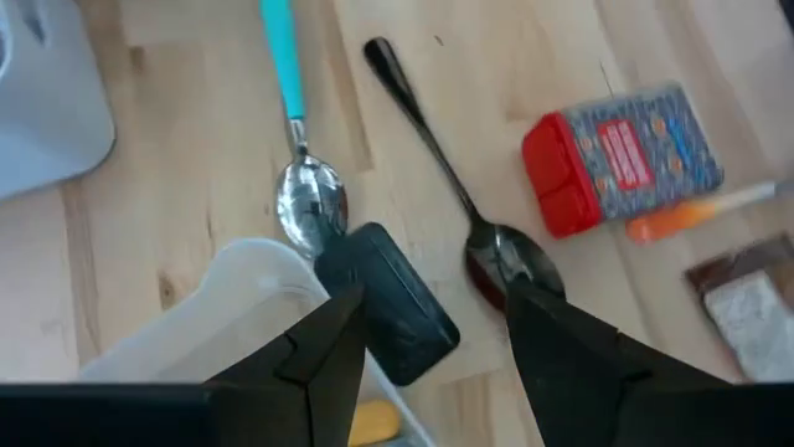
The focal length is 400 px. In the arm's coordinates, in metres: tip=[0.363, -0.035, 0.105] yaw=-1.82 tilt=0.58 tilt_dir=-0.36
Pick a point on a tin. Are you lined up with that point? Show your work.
Tin: at (386, 308)
Spot straight below the gripper: (421, 303)
Error right in the picture ≈ -0.012 m
Error up in the picture ≈ -0.001 m
Picture right, in the arm's axes = (cos(yaw), sin(yaw)) = (cos(-1.82), sin(-1.82)) = (-0.247, -0.969)
Picture up, in the arm's axes = (-sin(yaw), cos(yaw)) = (0.969, -0.247)
Move = error right * picture right + error up * picture up = -0.012 * (-0.247, -0.969) + (-0.001) * (0.969, -0.247) = (0.002, 0.012) m
Target = tip + move = (0.363, -0.035) + (0.002, 0.012) = (0.365, -0.023) m
Distance to move = sqrt(0.002^2 + 0.012^2) = 0.012 m
Lined up (within 0.02 m)? 0.012 < 0.02, so yes
